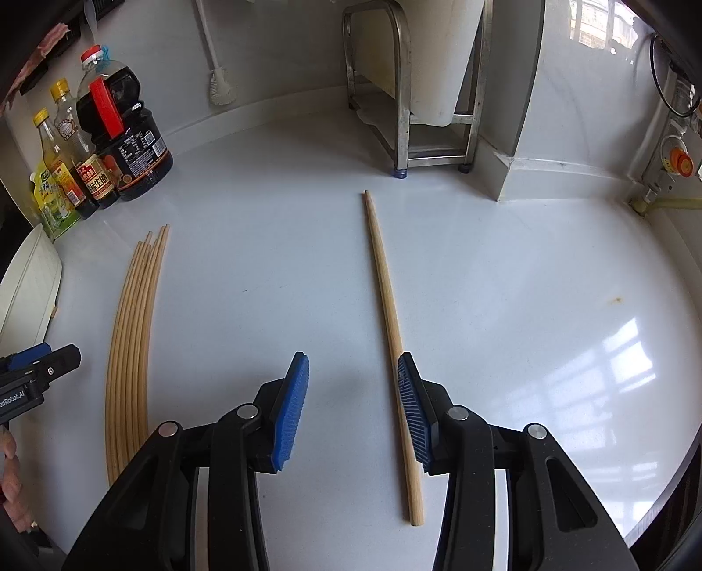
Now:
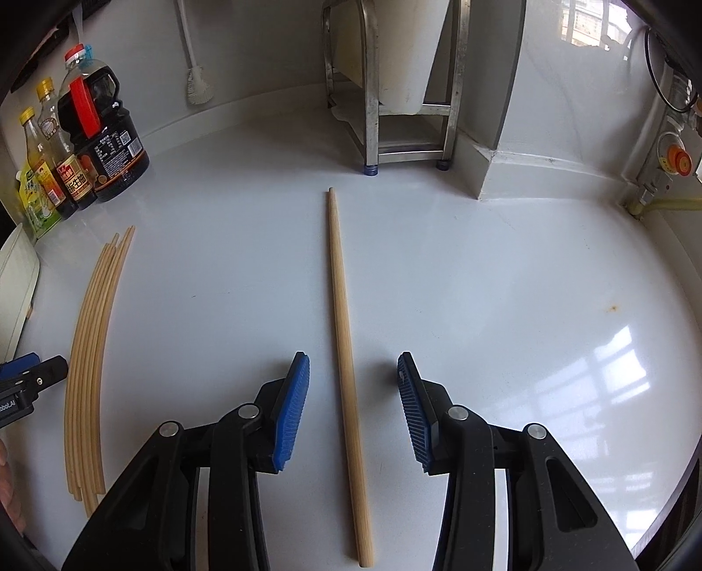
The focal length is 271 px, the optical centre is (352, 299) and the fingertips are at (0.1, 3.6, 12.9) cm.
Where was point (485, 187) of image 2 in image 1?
[504, 191]
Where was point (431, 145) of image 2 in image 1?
[454, 150]
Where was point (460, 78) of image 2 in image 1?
[481, 90]
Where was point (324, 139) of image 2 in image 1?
[352, 141]
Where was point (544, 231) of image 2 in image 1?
[557, 230]
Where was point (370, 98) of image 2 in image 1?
[403, 108]
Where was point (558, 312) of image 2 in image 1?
[569, 305]
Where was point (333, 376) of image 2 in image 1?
[383, 363]
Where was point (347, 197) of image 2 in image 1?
[383, 200]
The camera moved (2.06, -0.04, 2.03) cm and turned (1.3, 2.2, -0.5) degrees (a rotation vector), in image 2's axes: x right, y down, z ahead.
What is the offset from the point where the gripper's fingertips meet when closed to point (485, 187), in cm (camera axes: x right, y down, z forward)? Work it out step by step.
Match in image 1: (504, 191)
Lens distortion: too large to triangulate
Depth ≈ 18.5 cm
Right of the camera ≈ 10.7 cm
Down from the camera ≈ -9.0 cm
Offset = (right, down, depth) - fingertips = (10.7, -9.0, 18.5) - (0.1, 3.6, 12.9) = (10.6, -12.6, 5.6) cm
Between the fingers? no
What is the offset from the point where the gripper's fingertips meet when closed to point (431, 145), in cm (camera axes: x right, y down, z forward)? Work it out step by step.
Match in image 1: (454, 150)
Lens distortion: too large to triangulate
Depth ≈ 20.4 cm
Right of the camera ≈ 6.9 cm
Down from the camera ≈ -13.6 cm
Offset = (right, down, depth) - fingertips = (6.9, -13.6, 20.4) - (0.1, 3.6, 12.9) = (6.8, -17.2, 7.5) cm
Between the fingers? no
